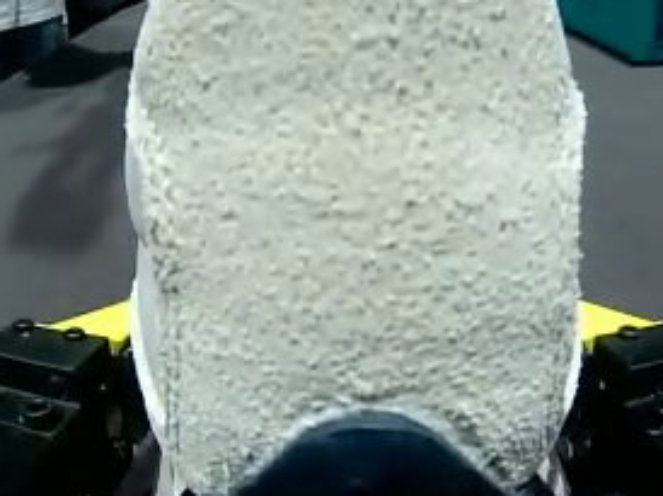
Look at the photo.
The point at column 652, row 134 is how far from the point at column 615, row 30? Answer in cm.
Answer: 18.0 cm
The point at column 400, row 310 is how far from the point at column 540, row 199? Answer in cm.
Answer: 2.2 cm
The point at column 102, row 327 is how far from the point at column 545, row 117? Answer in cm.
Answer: 8.8 cm
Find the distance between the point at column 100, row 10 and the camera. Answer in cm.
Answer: 224.7 cm
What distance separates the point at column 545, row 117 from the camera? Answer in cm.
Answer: 5.8 cm
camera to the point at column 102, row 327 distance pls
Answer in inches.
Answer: 3.8 in
